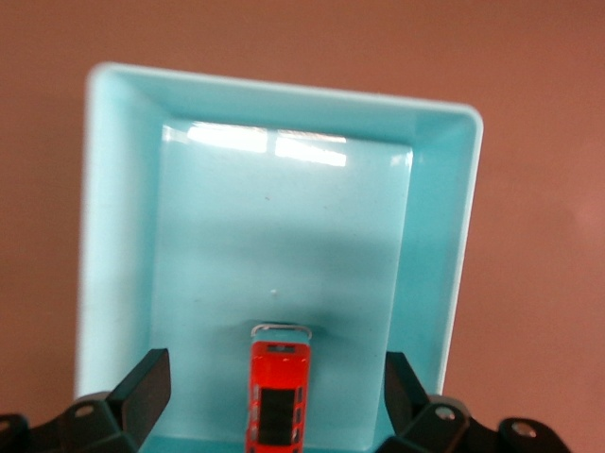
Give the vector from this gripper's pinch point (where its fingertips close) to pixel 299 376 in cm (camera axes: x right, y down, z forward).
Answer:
(0.6, 5.7, 12.4)

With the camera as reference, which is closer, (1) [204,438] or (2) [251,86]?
(2) [251,86]

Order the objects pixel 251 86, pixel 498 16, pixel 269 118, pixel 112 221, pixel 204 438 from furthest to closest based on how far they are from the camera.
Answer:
pixel 204 438, pixel 498 16, pixel 269 118, pixel 112 221, pixel 251 86

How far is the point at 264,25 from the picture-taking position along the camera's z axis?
1.013ft

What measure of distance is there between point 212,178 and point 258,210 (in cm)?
4.9

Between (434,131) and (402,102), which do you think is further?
(434,131)

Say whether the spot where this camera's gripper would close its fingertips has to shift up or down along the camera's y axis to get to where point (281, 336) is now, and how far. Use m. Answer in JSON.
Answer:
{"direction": "down", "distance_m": 0.034}

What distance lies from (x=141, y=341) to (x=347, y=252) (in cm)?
19.7

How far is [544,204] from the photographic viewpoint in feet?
1.096

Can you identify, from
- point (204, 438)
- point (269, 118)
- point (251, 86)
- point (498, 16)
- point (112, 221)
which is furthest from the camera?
point (204, 438)

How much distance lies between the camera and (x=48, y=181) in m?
0.315

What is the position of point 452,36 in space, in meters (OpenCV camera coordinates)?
(0.129, -0.167, 0.316)

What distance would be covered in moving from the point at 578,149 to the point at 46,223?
1.578ft

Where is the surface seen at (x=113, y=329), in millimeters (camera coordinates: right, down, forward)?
(-141, 75, 268)

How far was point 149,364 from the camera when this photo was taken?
13.3cm

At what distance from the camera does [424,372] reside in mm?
258

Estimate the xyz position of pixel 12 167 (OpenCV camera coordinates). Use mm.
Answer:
(-252, -52, 313)

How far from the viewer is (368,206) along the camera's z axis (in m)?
0.327

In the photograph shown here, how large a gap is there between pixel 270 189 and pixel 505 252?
224mm

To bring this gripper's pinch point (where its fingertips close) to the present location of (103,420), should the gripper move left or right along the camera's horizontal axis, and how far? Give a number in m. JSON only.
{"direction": "left", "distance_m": 0.046}

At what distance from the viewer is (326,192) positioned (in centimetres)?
32.4

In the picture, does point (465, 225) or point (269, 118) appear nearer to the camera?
point (465, 225)

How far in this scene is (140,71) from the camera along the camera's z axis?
218 mm

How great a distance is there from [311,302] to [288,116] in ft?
0.537

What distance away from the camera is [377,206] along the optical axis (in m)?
0.327

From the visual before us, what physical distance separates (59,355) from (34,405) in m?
0.053

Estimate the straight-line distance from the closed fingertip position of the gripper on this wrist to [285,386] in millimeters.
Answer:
138
